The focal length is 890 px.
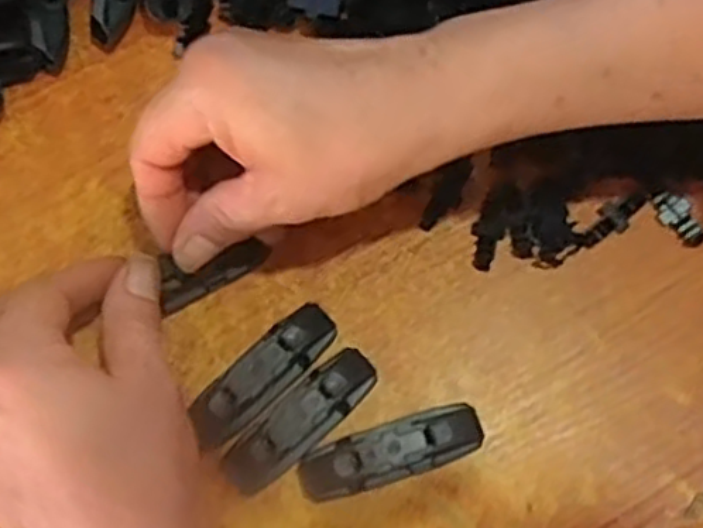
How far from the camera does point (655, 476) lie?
1.186ft

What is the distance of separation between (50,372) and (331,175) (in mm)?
116

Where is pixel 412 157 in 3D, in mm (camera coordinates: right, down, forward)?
(21, -37, 308)

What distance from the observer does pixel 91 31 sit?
415 mm

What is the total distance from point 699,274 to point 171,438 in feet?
0.76

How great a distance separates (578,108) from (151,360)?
17.3 centimetres

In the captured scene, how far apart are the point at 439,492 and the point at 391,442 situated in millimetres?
32

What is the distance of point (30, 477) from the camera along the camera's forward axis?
0.29m

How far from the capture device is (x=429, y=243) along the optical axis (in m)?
0.39

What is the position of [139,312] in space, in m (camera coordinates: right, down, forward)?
(-0.081, 0.019, 0.338)

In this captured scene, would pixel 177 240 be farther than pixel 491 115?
Yes

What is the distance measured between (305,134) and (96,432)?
12.1cm

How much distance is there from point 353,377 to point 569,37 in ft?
0.50

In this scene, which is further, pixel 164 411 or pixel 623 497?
pixel 623 497

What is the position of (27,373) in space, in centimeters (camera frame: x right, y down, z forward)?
(-10.8, 3.6, 29.4)

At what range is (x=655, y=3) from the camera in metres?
0.29

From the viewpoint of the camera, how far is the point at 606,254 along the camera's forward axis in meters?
0.38

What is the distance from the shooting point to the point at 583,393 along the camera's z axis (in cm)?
37.2

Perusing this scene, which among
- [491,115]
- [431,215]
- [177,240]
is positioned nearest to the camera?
[491,115]

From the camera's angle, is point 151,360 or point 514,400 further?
point 514,400

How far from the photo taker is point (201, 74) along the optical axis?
30.3 centimetres

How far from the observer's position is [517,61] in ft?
0.97

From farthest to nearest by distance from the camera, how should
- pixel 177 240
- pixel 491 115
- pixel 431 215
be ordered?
pixel 431 215 > pixel 177 240 > pixel 491 115
